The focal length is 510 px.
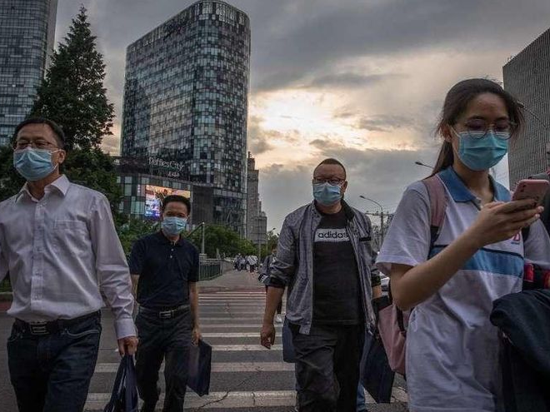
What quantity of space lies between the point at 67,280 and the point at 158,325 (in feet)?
6.63

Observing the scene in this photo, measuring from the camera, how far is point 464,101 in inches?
75.1

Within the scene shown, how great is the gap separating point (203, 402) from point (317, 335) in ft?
7.41

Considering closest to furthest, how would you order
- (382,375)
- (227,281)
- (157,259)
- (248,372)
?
(382,375) → (157,259) → (248,372) → (227,281)

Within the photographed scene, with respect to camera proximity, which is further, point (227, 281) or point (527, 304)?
point (227, 281)

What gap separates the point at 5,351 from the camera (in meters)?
8.05

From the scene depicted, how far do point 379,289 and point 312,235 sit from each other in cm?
75

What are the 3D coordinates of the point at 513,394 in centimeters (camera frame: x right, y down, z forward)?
(74, 58, 152)

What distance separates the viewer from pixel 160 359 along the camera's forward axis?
486 cm

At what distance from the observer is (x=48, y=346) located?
2.79 m

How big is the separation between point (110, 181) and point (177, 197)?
1878 centimetres

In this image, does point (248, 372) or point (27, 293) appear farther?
point (248, 372)

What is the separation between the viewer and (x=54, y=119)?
2290 cm

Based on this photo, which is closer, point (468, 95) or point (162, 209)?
point (468, 95)

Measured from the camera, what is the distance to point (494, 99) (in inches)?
74.0

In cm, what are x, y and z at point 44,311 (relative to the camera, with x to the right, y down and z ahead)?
(-125, 58, 283)

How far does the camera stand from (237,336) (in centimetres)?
974

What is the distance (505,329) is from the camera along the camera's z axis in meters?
1.50

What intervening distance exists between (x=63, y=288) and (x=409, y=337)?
203cm

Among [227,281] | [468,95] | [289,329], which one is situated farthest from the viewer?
[227,281]

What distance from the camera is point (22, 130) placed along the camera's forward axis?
337cm

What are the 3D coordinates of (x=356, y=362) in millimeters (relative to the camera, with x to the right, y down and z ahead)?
(648, 1247, 3988)

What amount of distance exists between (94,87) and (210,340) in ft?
60.1
